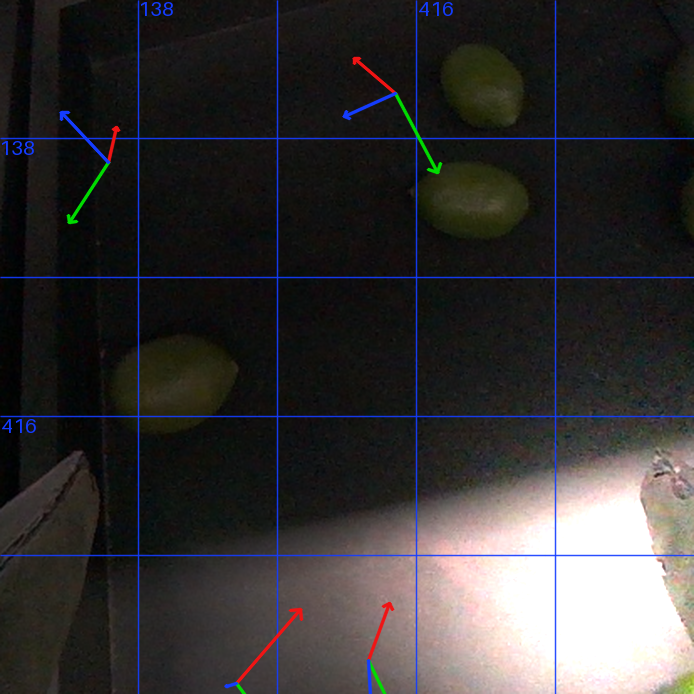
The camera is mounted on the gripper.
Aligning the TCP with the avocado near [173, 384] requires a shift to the left.
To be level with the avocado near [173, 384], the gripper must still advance 27.2 centimetres.
